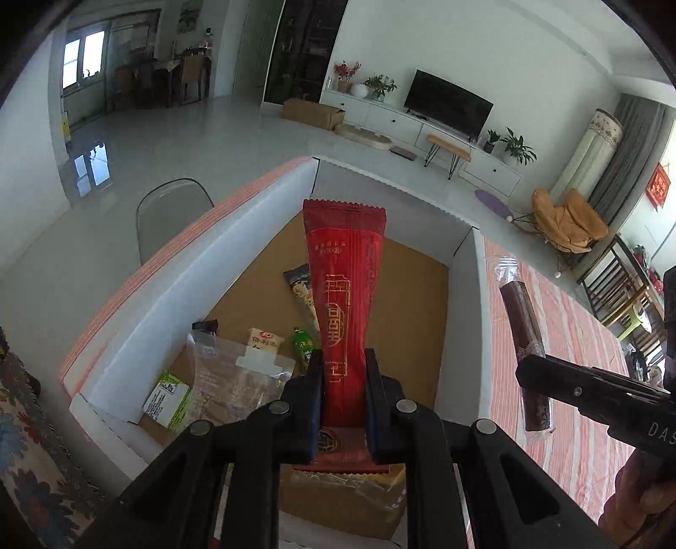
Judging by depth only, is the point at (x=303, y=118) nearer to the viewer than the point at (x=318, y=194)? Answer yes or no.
No
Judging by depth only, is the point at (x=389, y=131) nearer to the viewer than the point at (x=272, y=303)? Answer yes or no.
No
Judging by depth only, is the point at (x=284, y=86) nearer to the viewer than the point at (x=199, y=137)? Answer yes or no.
No
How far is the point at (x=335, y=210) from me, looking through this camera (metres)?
0.12 metres
